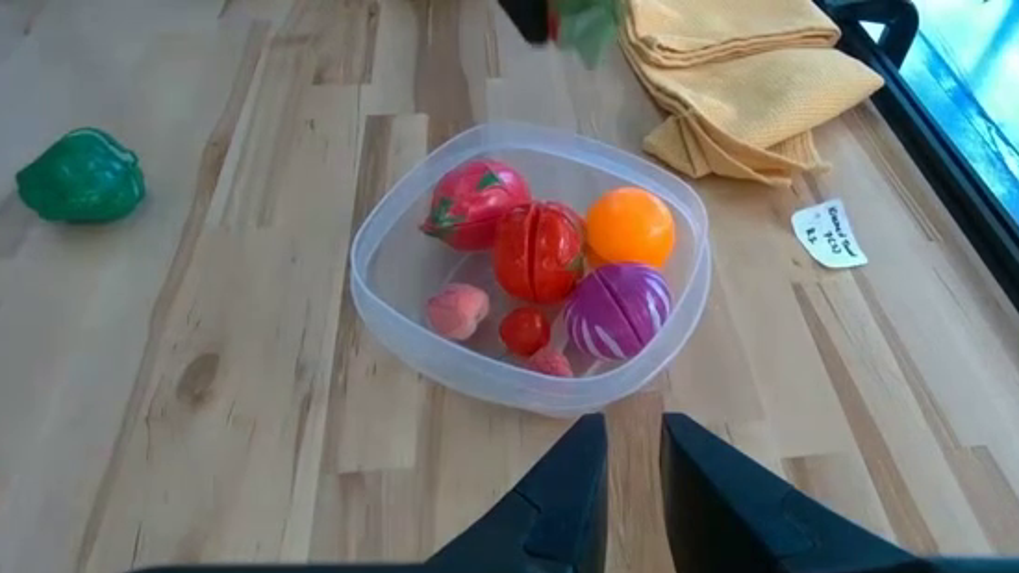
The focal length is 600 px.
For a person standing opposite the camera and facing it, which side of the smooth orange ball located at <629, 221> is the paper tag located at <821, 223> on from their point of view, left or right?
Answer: Left.
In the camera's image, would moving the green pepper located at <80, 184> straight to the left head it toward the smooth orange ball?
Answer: No.
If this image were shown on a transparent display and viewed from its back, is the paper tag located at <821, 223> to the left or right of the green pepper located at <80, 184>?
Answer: Left.
